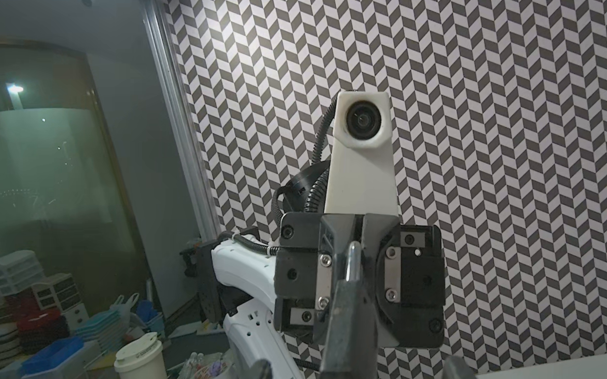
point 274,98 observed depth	71 cm
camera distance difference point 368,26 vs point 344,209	44 cm
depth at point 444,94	62 cm
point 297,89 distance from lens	69 cm
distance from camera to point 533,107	58 cm
